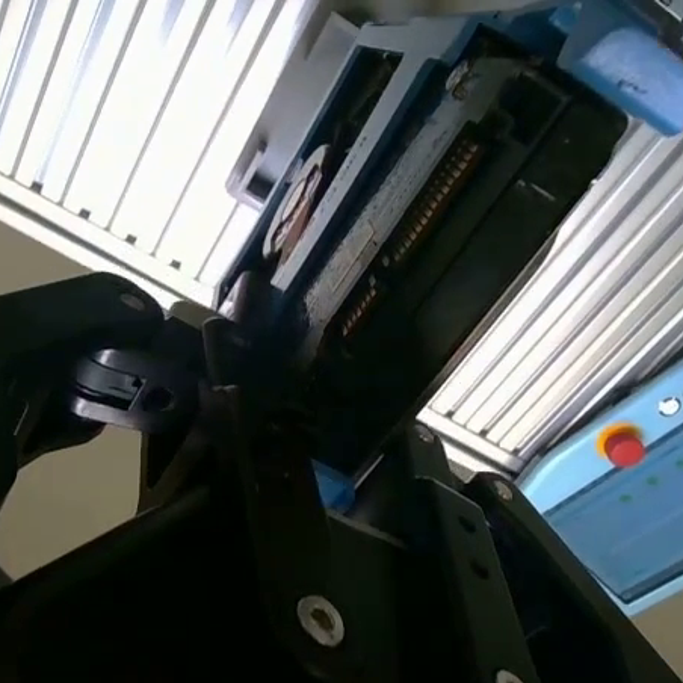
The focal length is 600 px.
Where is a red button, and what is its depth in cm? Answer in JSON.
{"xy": [623, 446], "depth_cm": 49.4}
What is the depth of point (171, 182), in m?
0.453
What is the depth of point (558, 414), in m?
0.540
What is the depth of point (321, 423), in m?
0.115
